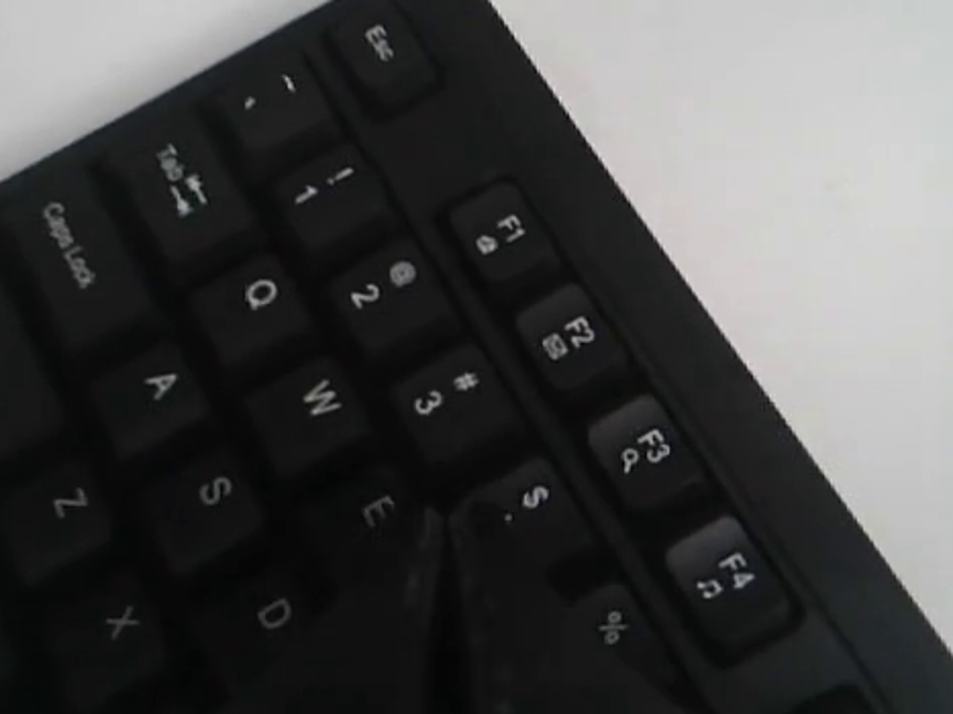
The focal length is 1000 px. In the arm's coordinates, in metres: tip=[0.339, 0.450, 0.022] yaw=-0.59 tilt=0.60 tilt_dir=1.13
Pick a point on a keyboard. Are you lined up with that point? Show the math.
Keyboard: pixel (109, 421)
Spot straight below the gripper: (450, 627)
Offset right in the image ≈ -0.049 m
Offset up in the image ≈ 0.028 m
Image right, in the arm's axes = (cos(yaw), sin(yaw)) = (cos(-0.59), sin(-0.59)) = (0.831, -0.556)
Image up, in the arm's axes = (-sin(yaw), cos(yaw)) = (0.556, 0.831)
Move = offset right · image right + offset up · image up = -0.049 · (0.831, -0.556) + 0.028 · (0.556, 0.831) = (-0.025, 0.051) m
New position = tip + move = (0.339, 0.450) + (-0.025, 0.051) = (0.314, 0.501) m
Distance to move = √((-0.025)² + 0.051²) = 0.057 m
Lined up (within 0.02 m)? 0.057 ≥ 0.02, so no
